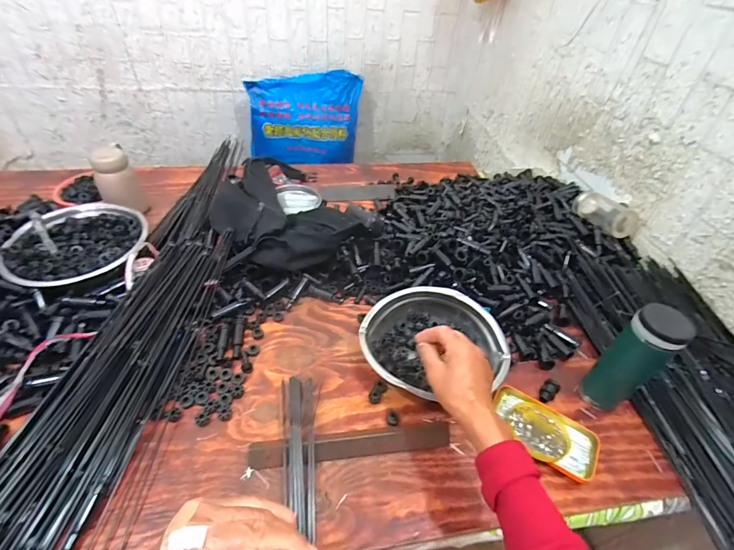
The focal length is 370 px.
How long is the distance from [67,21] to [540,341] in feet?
7.166

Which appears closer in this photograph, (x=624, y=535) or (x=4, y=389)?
(x=4, y=389)

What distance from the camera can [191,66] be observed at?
5.525 ft

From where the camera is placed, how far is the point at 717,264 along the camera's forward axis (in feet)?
2.249

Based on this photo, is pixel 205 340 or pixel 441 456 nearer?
pixel 441 456

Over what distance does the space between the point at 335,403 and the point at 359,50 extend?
169.3cm

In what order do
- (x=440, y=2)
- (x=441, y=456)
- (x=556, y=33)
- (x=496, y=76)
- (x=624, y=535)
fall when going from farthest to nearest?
(x=440, y=2) → (x=496, y=76) → (x=556, y=33) → (x=624, y=535) → (x=441, y=456)

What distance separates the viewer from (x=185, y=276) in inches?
25.48

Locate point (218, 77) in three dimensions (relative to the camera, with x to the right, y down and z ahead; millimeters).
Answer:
(-694, -925, 1738)

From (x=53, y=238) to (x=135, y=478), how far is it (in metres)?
0.520

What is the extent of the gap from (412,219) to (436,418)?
18.37 inches

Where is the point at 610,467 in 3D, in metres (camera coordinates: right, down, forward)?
(0.338, 0.267, 0.515)

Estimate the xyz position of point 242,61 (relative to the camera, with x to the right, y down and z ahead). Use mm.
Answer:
(-560, -959, 1672)

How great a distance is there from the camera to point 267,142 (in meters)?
1.645

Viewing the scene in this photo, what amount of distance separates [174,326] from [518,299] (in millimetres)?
591

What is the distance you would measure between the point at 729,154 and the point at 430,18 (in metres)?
1.436

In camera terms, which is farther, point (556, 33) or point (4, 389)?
point (556, 33)

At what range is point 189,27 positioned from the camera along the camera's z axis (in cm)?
157.6

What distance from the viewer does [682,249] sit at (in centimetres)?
74.8

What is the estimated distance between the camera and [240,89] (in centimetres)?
175.1

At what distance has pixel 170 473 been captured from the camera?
474 millimetres

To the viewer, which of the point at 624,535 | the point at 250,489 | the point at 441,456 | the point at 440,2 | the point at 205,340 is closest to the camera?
the point at 250,489

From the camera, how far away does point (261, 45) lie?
1.641 meters
